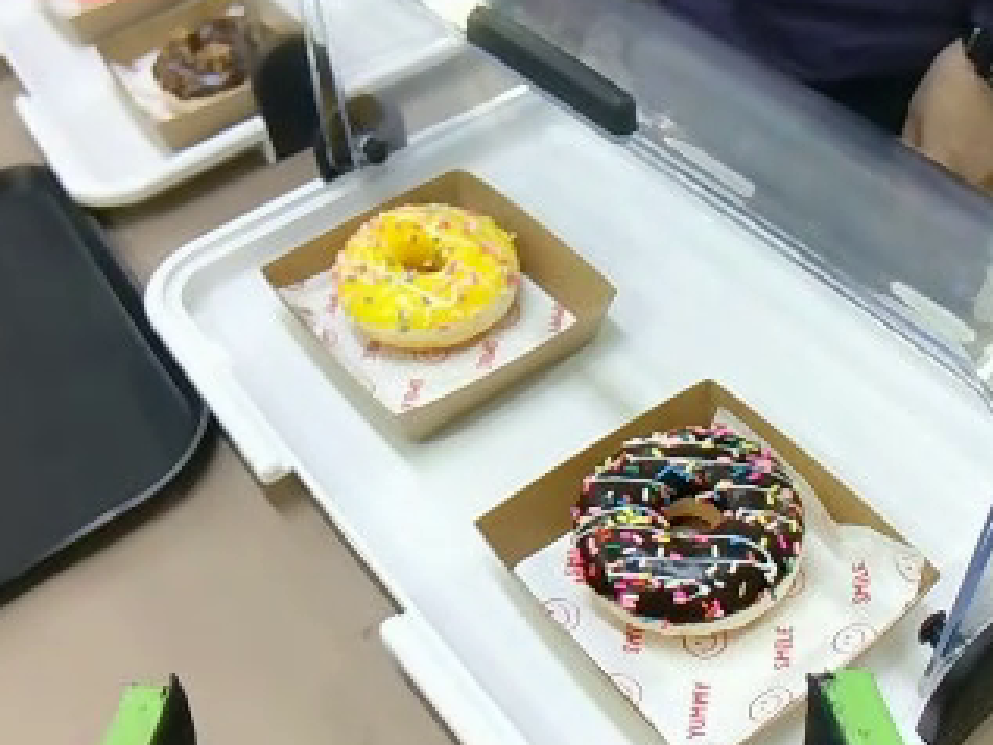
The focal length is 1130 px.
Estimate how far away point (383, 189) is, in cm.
65.2
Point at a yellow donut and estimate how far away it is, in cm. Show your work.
Pixel: (427, 273)
Edge pixels: (336, 277), (518, 277)
Span in the image = 518 − 336 = 182 px
Real span ≈ 9.1 cm
Distance = focal length × real span ÷ span in the image = 1130 × 9.1 ÷ 182 = 56.5 cm
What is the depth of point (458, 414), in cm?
53.4
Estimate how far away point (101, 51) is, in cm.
78.5
